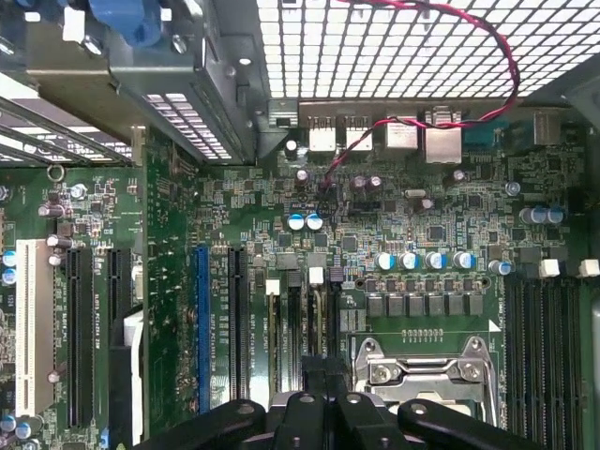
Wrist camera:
**Question:** What's the camera's distance to the point at <576, 262>?
**Answer:** 178 millimeters.

**Question:** Checking: how far is the point at <540, 16> from my camera right now?
**Answer:** 101 millimeters.

**Question:** which is nearer, the point at <169, 348> or the point at <348, 202>
**Answer:** The point at <169, 348>.

**Question:** What is the distance between the camera and the point at <292, 373>?
**Answer:** 188 millimeters.

**Question:** Can you measure the socket at <423, 370> to the point at <576, 262>?
**Answer:** 91 millimeters.

**Question:** How far back from the lens is the socket at <423, 370>?
**Answer:** 189 millimeters.

